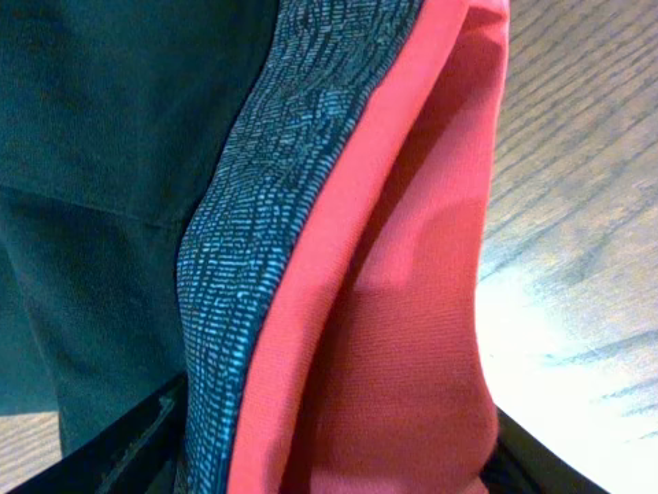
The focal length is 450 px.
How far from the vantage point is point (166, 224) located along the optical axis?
0.182m

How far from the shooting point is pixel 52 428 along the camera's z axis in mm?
232

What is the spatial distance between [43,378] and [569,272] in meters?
0.248

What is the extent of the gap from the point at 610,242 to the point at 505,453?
0.486 feet

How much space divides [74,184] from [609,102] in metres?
0.210

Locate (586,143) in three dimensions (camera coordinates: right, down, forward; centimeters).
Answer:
(9.8, -3.9, 17.0)

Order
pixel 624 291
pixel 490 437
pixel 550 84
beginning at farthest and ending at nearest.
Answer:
pixel 624 291
pixel 550 84
pixel 490 437

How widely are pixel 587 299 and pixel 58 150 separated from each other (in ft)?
0.745

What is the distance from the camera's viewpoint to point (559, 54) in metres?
0.161

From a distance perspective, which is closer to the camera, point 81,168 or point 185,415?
point 185,415

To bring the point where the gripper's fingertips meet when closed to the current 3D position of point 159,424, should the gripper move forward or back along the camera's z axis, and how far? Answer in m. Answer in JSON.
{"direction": "back", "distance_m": 0.024}

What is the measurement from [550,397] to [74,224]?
22.2cm

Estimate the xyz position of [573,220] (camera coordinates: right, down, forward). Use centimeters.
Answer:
(9.8, -1.1, 17.9)

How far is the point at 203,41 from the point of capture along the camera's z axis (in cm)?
16.5

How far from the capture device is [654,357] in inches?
7.66

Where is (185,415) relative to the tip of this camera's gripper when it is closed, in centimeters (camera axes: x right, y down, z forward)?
(-2.5, -0.3, -1.2)

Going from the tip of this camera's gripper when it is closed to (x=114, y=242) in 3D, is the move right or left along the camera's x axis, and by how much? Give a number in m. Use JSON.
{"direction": "left", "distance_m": 0.088}

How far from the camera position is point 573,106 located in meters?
0.166

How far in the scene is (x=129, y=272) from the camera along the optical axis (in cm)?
18.6

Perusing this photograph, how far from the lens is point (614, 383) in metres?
0.200

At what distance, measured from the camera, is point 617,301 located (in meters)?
0.188

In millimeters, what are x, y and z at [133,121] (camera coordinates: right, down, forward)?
(-78, -50, 174)

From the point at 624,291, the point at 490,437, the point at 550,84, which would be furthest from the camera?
the point at 624,291

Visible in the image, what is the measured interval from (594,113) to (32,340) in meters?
0.261

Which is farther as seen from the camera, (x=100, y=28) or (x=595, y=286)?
(x=595, y=286)

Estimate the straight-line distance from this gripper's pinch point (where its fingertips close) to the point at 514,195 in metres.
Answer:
0.125

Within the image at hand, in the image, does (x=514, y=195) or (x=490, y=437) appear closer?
(x=490, y=437)
